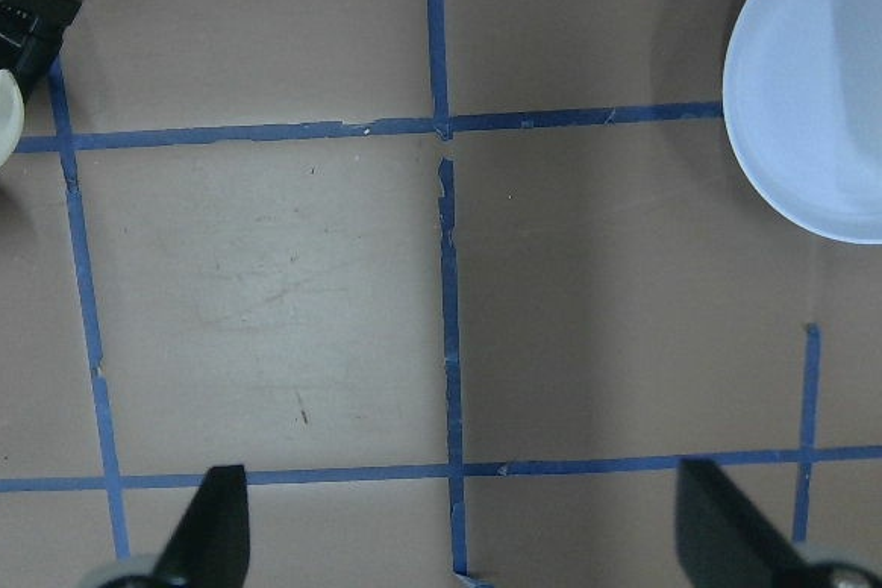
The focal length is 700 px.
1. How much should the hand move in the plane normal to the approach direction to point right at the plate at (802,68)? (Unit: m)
0.231 meters to the right and 0.123 meters up.
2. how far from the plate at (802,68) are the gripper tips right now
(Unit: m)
Approximately 0.388 meters.
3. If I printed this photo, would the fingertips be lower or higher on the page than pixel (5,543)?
Higher.
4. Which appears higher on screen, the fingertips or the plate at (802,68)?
The plate at (802,68).
